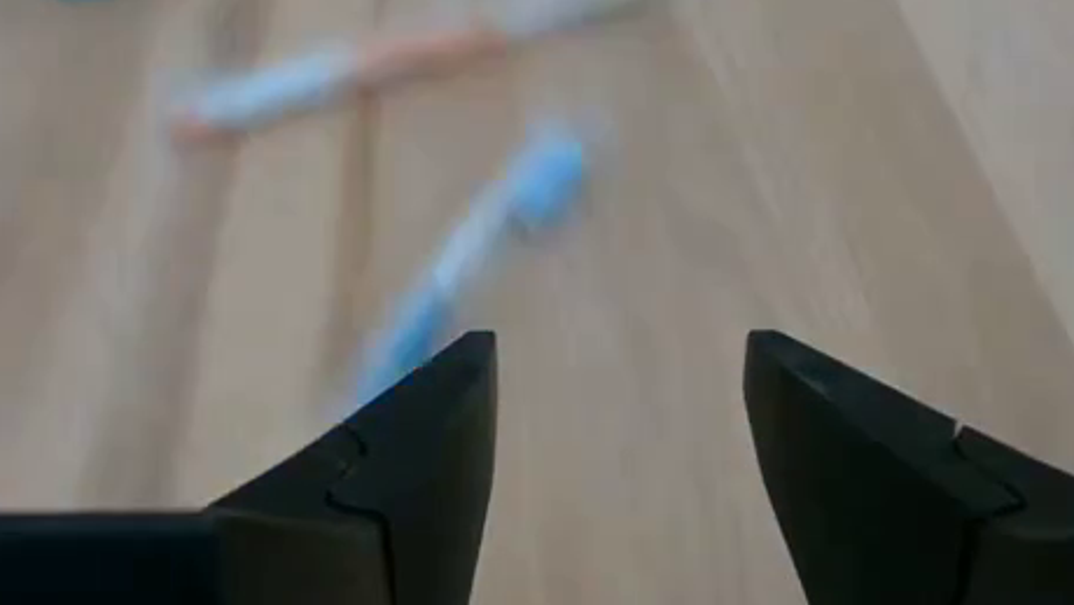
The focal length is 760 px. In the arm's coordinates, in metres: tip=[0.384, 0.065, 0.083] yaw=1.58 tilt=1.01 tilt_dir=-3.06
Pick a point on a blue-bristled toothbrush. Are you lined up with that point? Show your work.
Blue-bristled toothbrush: at (526, 202)
Going straight down, the gripper lands at: (633, 525)
Offset right in the picture ≈ -0.025 m
Offset up in the picture ≈ 0.089 m
Picture right, in the arm's axes = (cos(yaw), sin(yaw)) = (cos(1.58), sin(1.58)) = (-0.009, 1.000)
Picture up, in the arm's axes = (-sin(yaw), cos(yaw)) = (-1.000, -0.009)
Move = offset right · picture right + offset up · picture up = -0.025 · (-0.009, 1.000) + 0.089 · (-1.000, -0.009) = (-0.089, -0.026) m
New position = tip + move = (0.384, 0.065) + (-0.089, -0.026) = (0.295, 0.039) m
Length of the move = √((-0.089)² + (-0.026)²) = 0.093 m
Lined up (within 0.02 m)? 0.093 ≥ 0.02, so no
